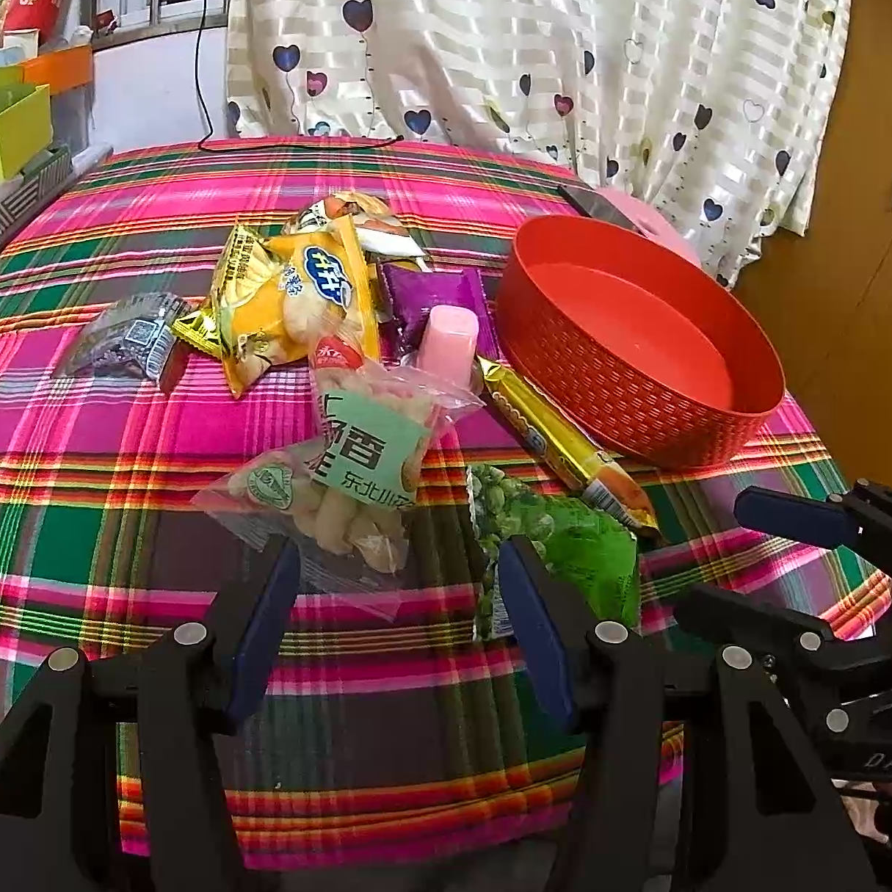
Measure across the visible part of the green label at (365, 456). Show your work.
Physical span ≈ 3.4 cm
Edges: (357, 499), (377, 402)
Span in pixels = √((377 − 357)² + (499 − 402)²) = 99 px
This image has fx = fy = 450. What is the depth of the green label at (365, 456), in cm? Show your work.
Depth = focal length × physical span / span in pixels = 450 × 3.4 / 99 = 15.5 cm
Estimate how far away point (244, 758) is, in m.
0.118
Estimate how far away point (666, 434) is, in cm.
20.4
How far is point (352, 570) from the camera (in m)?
0.167
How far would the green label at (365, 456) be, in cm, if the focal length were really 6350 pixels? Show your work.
Depth = focal length × physical span / span in pixels = 6350 × 3.4 / 99 = 218.1 cm
